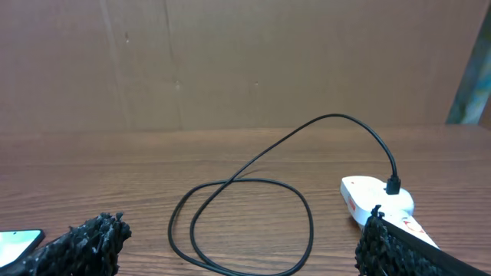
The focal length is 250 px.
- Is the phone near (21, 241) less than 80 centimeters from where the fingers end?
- Yes
